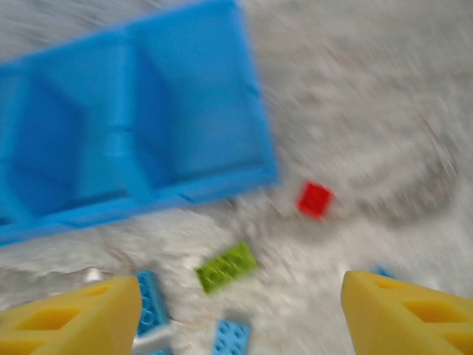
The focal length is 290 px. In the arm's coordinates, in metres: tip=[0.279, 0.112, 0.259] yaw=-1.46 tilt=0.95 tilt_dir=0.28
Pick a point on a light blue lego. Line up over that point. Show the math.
Light blue lego: pixel (232, 338)
Spot straight below the gripper: (294, 316)
Offset right in the picture: about -0.062 m
Offset up in the picture: about -0.019 m
Picture right, in the arm's axes = (cos(yaw), sin(yaw)) = (cos(-1.46), sin(-1.46)) = (0.111, -0.994)
Picture up, in the arm's axes = (-sin(yaw), cos(yaw)) = (0.994, 0.111)
Move = offset right * picture right + offset up * picture up = -0.062 * (0.111, -0.994) + (-0.019) * (0.994, 0.111) = (-0.026, 0.060) m
Goal = tip + move = (0.279, 0.112) + (-0.026, 0.060) = (0.253, 0.172) m
Distance to move = sqrt((-0.026)^2 + 0.060^2) = 0.065 m
Already lined up (within 0.02 m)? 0.065 >= 0.02, so no
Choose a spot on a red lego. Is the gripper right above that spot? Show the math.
Red lego: pixel (315, 199)
Spot straight below the gripper: (294, 316)
Offset right in the picture: about 0.037 m
Offset up in the picture: about 0.116 m
Picture right, in the arm's axes = (cos(yaw), sin(yaw)) = (cos(-1.46), sin(-1.46)) = (0.111, -0.994)
Picture up, in the arm's axes = (-sin(yaw), cos(yaw)) = (0.994, 0.111)
Move = offset right * picture right + offset up * picture up = 0.037 * (0.111, -0.994) + 0.116 * (0.994, 0.111) = (0.119, -0.024) m
Goal = tip + move = (0.279, 0.112) + (0.119, -0.024) = (0.398, 0.088) m
Distance to move = sqrt(0.119^2 + (-0.024)^2) = 0.121 m
Lined up (within 0.02 m)? 0.121 >= 0.02, so no
